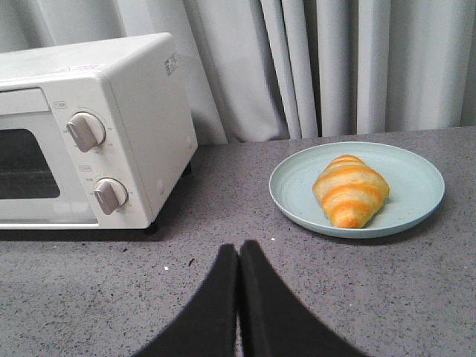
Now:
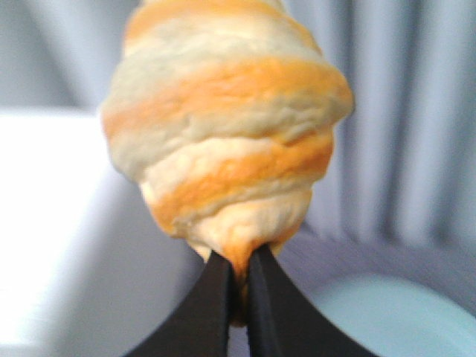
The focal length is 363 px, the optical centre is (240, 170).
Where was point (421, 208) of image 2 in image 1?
[372, 112]
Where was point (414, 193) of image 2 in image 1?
[365, 99]
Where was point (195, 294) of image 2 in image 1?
on the gripper
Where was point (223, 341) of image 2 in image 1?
on the gripper
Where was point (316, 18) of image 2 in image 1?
out of view
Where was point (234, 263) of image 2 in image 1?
moved
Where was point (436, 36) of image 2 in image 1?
out of view
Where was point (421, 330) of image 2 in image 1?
hidden
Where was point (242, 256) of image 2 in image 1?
moved
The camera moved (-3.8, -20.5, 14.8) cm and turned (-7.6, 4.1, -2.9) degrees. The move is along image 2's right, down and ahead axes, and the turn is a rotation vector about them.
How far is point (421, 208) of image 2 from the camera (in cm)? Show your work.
In image 1: (372, 112)
Lens distortion: small
Without the rotation = (372, 112) rotated by (7.6, -4.1, 2.9) degrees = (351, 70)
Shift in y = 70 - 208 = -138 px
Pixels from centre = 70 - 170 = -100 px
Depth = (focal length * move down - pixels from centre * move ahead) / shift = (363 * (-20.5) - (-100) * 14.8) / (-138) = (-7441.5 - (-1480)) / (-138) = -5961.5 / (-138) = 43.2 cm
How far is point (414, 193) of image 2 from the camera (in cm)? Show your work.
In image 1: (365, 99)
Lens distortion: small
Without the rotation = (365, 99) rotated by (7.6, -4.1, 2.9) degrees = (345, 56)
Shift in y = 56 - 193 = -137 px
Pixels from centre = 56 - 170 = -114 px
Depth = (focal length * move down - pixels from centre * move ahead) / shift = (363 * (-20.5) - (-114) * 14.8) / (-137) = (-7441.5 - (-1687.2)) / (-137) = -5754.3 / (-137) = 42.0 cm
